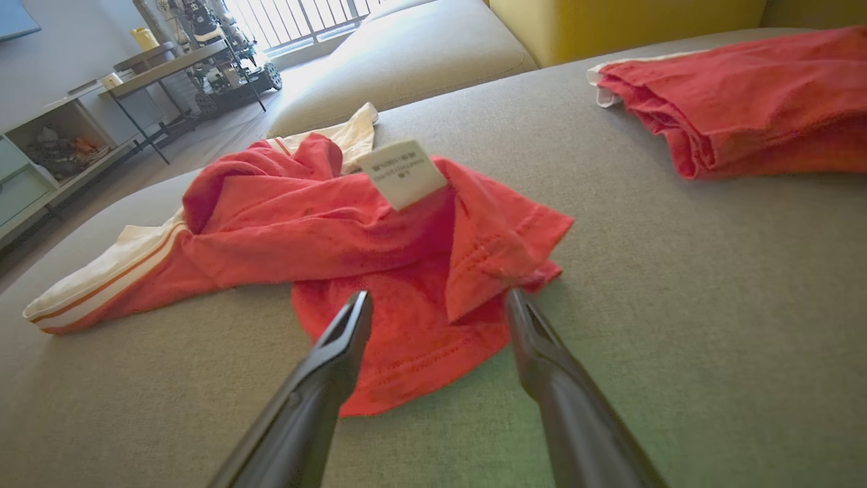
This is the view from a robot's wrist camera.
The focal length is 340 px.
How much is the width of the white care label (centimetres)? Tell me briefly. 2.5 cm wide.
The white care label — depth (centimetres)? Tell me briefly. The camera is 13.9 cm from the white care label.
